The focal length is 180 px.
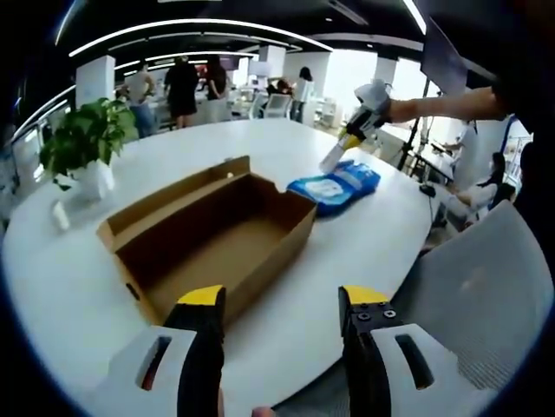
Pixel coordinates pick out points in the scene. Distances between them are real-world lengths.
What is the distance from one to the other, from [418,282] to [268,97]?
3022mm

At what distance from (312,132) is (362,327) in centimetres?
109.3

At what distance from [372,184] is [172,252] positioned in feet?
1.78

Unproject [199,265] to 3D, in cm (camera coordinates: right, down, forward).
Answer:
(-13.9, 9.6, 27.2)

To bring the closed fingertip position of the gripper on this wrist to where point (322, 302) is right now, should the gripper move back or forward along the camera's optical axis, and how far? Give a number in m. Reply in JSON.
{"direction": "forward", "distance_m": 0.128}

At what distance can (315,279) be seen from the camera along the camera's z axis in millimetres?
287

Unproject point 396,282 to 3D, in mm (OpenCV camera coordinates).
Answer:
(218, 145, 285)

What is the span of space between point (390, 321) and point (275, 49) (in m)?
6.74

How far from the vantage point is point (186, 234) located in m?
0.28

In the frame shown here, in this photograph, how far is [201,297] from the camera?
0.09 meters

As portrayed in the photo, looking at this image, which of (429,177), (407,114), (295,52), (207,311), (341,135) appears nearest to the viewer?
(207,311)

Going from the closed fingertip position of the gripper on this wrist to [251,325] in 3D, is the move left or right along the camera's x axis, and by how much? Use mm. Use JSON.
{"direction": "left", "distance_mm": 41}

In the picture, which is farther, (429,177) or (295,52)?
(295,52)

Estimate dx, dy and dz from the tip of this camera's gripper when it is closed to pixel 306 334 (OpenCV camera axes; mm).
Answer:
(34, 125, 87)

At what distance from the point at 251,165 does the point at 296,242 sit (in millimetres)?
377

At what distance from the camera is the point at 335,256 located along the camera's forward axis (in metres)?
0.33

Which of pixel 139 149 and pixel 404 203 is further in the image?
pixel 139 149

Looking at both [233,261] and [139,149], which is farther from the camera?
[139,149]

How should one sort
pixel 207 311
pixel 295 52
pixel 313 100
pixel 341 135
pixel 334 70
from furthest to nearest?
pixel 295 52, pixel 334 70, pixel 313 100, pixel 341 135, pixel 207 311

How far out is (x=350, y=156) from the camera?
0.78 m

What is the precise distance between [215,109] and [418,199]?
2906 mm

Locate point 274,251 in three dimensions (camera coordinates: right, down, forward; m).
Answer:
(-0.011, 0.053, 0.217)

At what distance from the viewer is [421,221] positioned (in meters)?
0.46

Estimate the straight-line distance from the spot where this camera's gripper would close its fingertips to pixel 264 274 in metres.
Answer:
0.11

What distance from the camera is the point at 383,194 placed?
548 millimetres

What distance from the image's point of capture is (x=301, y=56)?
4.61 m

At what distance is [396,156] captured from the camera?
2.01 meters
